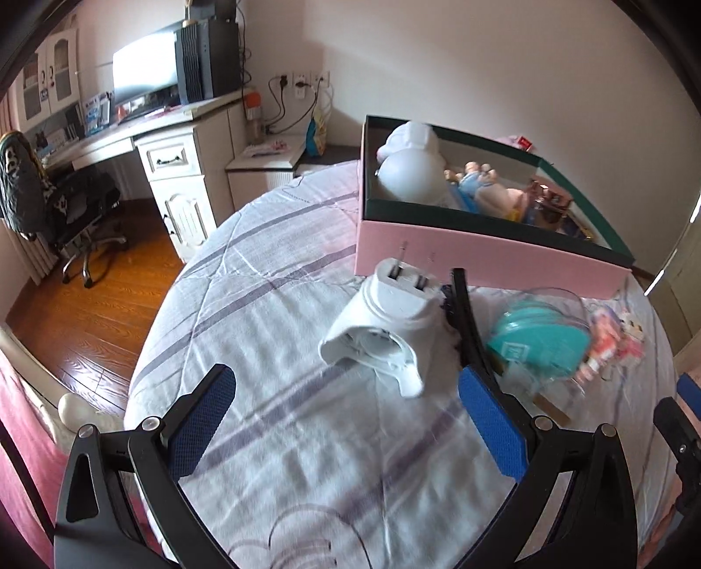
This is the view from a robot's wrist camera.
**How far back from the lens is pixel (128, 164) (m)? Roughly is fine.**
1.26 m

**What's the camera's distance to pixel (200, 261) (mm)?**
182 mm

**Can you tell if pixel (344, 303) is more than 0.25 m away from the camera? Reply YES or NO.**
NO

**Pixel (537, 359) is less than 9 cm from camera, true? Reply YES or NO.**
NO

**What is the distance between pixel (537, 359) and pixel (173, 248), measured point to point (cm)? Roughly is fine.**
152 cm

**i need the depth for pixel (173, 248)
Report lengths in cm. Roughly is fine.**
122 cm

